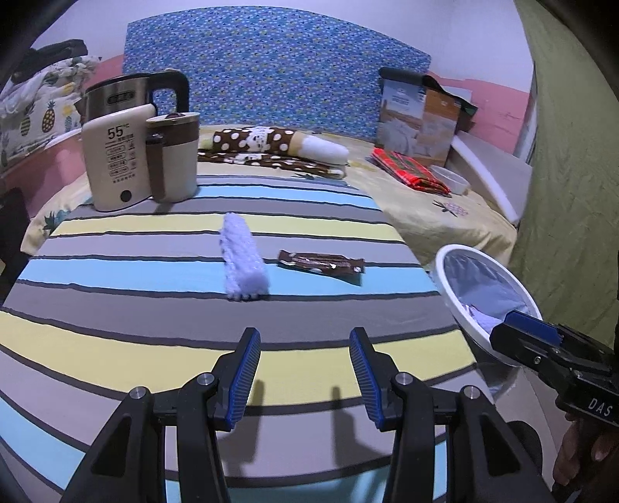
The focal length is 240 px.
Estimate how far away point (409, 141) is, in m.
1.054
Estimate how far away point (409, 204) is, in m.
0.666
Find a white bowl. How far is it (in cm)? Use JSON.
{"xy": [450, 180], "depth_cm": 94.3}
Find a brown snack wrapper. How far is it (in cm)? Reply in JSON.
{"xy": [321, 264], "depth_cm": 24.8}
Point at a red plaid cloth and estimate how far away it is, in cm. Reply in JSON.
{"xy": [409, 170], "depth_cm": 85.5}
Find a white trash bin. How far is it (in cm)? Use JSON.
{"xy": [444, 279], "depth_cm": 27.4}
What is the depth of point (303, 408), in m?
0.143
